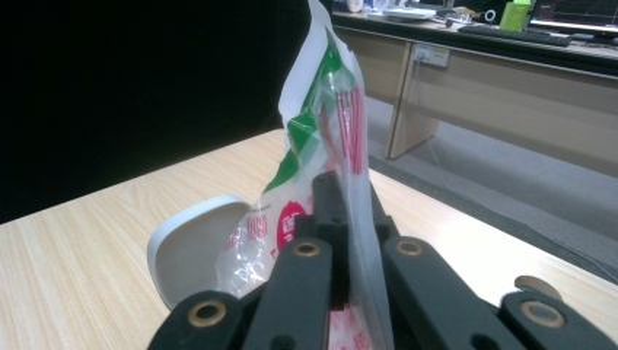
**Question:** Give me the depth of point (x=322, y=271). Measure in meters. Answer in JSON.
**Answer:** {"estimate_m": 0.064}

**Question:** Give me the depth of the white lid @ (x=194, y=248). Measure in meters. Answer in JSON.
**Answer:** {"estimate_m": 0.198}

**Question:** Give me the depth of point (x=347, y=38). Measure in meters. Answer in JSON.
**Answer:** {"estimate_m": 1.829}

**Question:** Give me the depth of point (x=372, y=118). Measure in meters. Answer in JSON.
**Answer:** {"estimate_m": 2.345}

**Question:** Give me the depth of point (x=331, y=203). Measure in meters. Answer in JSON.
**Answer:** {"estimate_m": 0.089}

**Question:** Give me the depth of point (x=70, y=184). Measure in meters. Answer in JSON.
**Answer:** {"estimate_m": 0.786}

